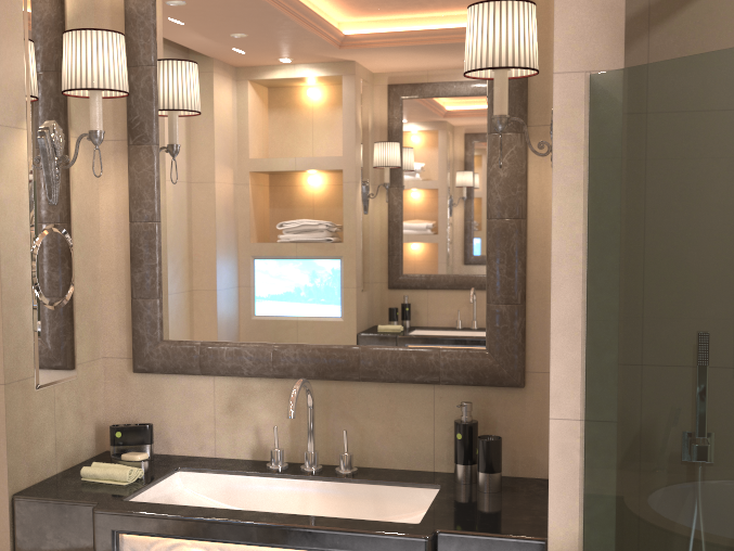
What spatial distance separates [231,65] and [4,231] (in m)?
0.77

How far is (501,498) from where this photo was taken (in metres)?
2.36

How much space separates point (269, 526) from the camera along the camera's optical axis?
84.9 inches

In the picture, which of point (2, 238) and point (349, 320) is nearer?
point (2, 238)

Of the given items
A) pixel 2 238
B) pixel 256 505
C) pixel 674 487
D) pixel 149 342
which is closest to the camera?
pixel 2 238

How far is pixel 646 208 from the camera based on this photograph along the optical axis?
406 centimetres

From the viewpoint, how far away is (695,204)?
13.3 ft

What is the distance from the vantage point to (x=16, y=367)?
240 cm

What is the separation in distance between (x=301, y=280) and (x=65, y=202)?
685mm

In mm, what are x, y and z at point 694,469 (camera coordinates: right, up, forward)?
(1256, -745, 3737)

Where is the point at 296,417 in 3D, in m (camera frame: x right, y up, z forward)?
(-0.20, -0.40, 2.70)

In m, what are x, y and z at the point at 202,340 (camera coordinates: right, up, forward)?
(-0.47, -0.19, 2.73)

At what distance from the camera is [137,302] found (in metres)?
2.76

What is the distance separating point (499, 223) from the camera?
2.50 meters

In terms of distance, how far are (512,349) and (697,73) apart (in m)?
2.21

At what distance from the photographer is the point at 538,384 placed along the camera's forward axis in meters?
2.54

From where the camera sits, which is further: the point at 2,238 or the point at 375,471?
the point at 375,471

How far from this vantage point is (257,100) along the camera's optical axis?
266cm

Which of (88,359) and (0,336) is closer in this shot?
(0,336)

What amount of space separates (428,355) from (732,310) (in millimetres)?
1880

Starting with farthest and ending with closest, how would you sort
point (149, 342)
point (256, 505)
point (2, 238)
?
point (149, 342), point (256, 505), point (2, 238)

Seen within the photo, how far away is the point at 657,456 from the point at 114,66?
2518mm

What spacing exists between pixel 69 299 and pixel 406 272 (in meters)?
0.93
